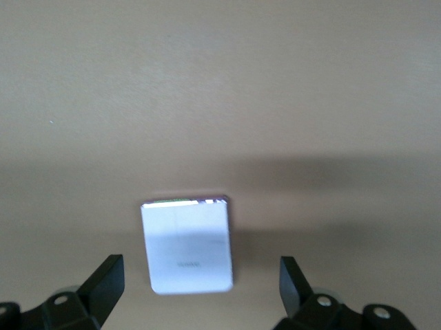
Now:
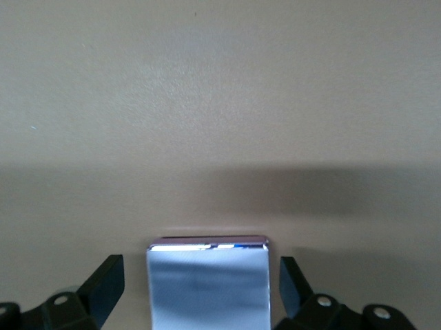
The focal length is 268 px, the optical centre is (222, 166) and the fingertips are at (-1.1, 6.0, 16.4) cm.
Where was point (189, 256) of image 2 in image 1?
[172, 212]
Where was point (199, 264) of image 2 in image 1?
[180, 218]
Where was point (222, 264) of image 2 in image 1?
[195, 215]
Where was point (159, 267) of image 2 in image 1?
[151, 221]
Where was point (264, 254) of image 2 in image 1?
[223, 206]
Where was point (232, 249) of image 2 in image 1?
[202, 204]
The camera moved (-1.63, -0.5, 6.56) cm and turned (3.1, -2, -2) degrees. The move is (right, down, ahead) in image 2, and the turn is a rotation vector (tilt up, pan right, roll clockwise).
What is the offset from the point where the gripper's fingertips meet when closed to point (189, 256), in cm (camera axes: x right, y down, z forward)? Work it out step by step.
Same point in image 1: (172, 212)
Lens distortion: small
Corrected for the turn = (172, 212) rotated by (-3.1, 2, 2) degrees = (179, 225)
Shift in y = 225 - 256 = -31 px
Pixels from centre = 225 - 166 = 59 px
Depth = (focal length × move down - pixels from centre × move ahead) / shift = (268 × (-0.5) - 59 × 6.56) / (-31) = (-134 - 387.04) / (-31) = -521.04 / (-31) = 16.8 cm
Right of the camera = (x - centre x) × depth / focal length = (189 - 222) × 16.8 / 268 = -2.1 cm
Down from the camera = (y - centre y) × depth / focal length = (256 - 166) × 16.8 / 268 = 5.6 cm
Offset = (right, down, depth) - fingertips = (-2.1, 5.6, 16.8) - (-1.1, 6.0, 16.4) = (-1.0, -0.4, 0.4) cm
Between the fingers? yes
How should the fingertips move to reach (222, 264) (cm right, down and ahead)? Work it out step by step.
Same point in image 1: (195, 215)
Lens distortion: small
Corrected for the turn = (195, 215) rotated by (-3.1, 2, 2) degrees = (202, 229)
Shift in y = 229 - 264 = -35 px
Pixels from centre = 229 - 166 = 63 px
Depth = (focal length × move down - pixels from centre × move ahead) / shift = (268 × (-0.5) - 63 × 6.56) / (-35) = (-134 - 413.28) / (-35) = -547.28 / (-35) = 15.6 cm
Right of the camera = (x - centre x) × depth / focal length = (222 - 222) × 15.6 / 268 = 0.0 cm
Down from the camera = (y - centre y) × depth / focal length = (264 - 166) × 15.6 / 268 = 5.7 cm
Offset = (right, down, depth) - fingertips = (0.0, 5.7, 15.6) - (-1.1, 6.0, 16.4) = (1.1, -0.3, -0.8) cm
Between the fingers? yes
